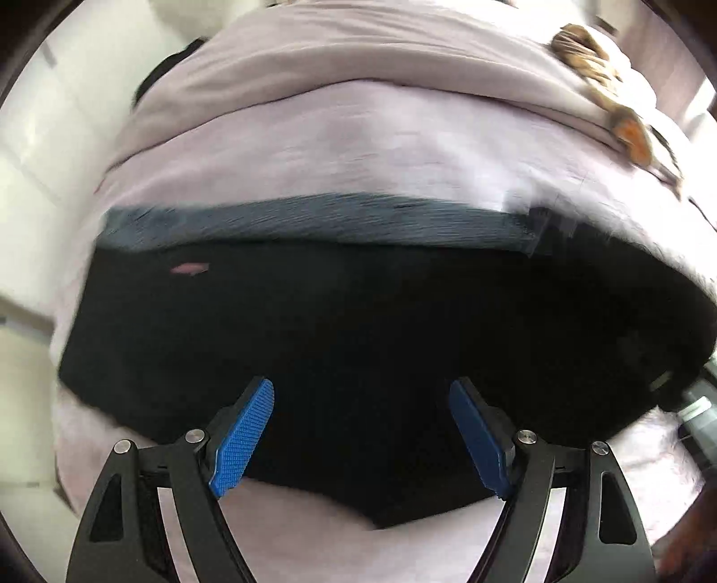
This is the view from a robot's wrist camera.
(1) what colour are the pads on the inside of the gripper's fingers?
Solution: the pads are blue.
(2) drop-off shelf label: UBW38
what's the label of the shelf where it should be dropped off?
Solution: UBW38
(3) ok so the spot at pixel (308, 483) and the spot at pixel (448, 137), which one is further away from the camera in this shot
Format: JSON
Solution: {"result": "spot at pixel (448, 137)"}
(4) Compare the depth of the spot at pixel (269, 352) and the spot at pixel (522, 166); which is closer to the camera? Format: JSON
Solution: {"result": "spot at pixel (269, 352)"}
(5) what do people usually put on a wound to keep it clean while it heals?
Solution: a bandage or plaster
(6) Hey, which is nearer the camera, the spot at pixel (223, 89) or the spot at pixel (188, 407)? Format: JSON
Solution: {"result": "spot at pixel (188, 407)"}
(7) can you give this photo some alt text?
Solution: a two-fingered gripper reaches over a dark piece of fabric with a grey band, spread out on a pale pinkish cover.
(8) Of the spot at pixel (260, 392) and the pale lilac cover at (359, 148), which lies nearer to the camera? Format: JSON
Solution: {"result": "spot at pixel (260, 392)"}
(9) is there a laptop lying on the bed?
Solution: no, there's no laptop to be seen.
